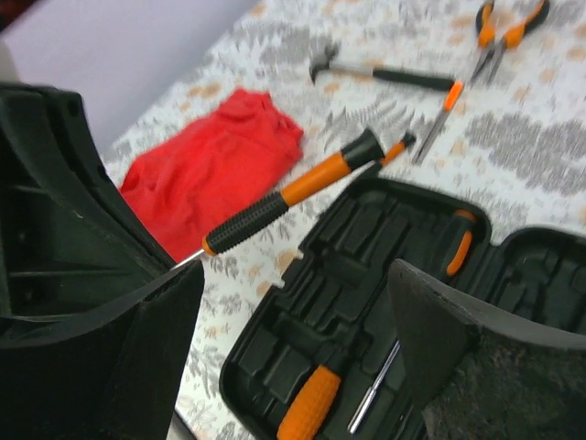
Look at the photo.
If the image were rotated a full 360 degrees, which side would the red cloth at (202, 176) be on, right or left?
left
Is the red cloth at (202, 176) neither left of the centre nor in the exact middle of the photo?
no
